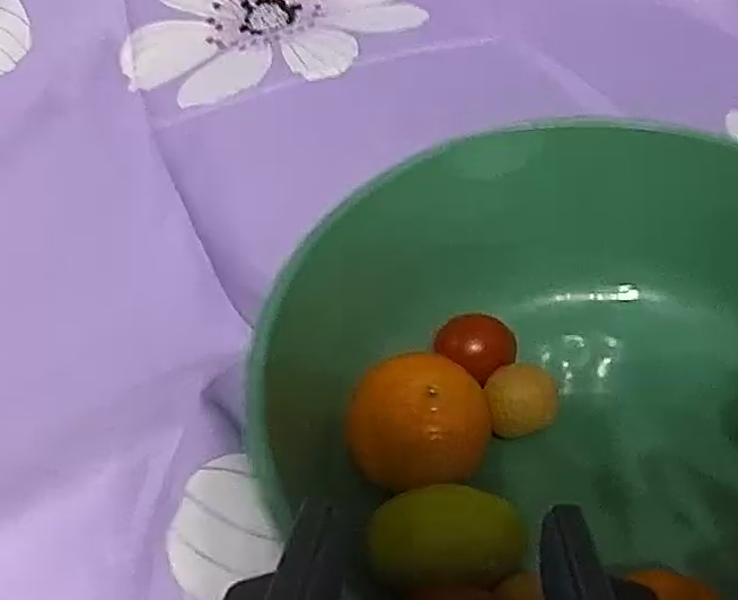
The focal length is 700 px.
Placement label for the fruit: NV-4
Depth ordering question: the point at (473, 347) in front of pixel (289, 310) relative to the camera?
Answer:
nope
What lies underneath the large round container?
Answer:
A purple cloth with white flowers
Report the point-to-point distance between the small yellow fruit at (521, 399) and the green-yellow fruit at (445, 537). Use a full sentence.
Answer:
The real-world distance between the small yellow fruit at (521, 399) and the green-yellow fruit at (445, 537) is approximately 62 millimeters.
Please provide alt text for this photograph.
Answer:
Dark gripper fingers reach into a green bowl of assorted fruit on a purple floral cloth.
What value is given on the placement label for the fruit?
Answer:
NV-4
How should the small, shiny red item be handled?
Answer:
It should be grasped gently, with light pressure, to avoid bruising or crushing it.
